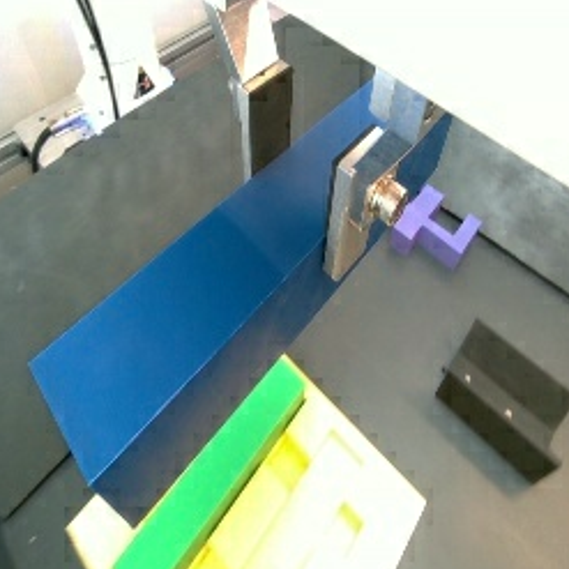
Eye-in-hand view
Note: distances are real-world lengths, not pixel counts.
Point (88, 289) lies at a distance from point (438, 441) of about 41.8 cm.
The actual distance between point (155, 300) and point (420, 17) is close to 10.0 cm.
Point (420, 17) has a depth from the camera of 6.5 cm.
